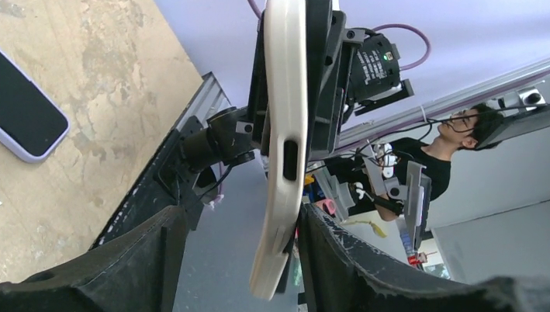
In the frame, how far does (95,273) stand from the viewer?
0.237 ft

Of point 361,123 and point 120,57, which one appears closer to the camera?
point 120,57

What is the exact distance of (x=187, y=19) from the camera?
2.368 feet

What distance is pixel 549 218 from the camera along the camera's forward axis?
9.330 ft

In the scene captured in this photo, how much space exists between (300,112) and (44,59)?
0.401 metres

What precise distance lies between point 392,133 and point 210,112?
42.9 centimetres

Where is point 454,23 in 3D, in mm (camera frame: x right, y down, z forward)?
(368, -271, 692)

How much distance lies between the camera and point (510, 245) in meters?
2.834

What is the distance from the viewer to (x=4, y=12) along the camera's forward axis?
349 mm

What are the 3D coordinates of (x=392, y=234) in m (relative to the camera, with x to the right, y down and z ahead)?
(1.072, 0.715, 3.108)

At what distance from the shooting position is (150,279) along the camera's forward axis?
0.098m

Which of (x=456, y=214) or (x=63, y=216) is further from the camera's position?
(x=456, y=214)

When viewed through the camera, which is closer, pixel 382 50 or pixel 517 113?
pixel 382 50

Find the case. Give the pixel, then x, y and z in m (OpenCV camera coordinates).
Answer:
[285, 81], at (0.003, -0.024, 0.106)

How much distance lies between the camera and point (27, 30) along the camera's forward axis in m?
0.369

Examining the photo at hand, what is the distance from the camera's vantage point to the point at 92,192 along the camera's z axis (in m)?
0.381

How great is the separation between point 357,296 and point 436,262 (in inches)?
132.98

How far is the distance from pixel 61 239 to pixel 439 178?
62.10 inches
